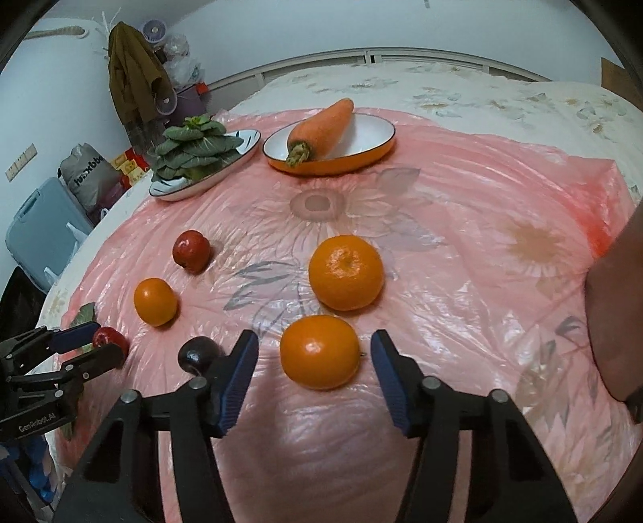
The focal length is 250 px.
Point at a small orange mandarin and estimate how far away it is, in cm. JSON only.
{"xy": [320, 352], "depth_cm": 10.9}
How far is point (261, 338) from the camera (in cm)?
14.6
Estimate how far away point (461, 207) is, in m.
0.176
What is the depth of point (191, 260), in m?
0.182
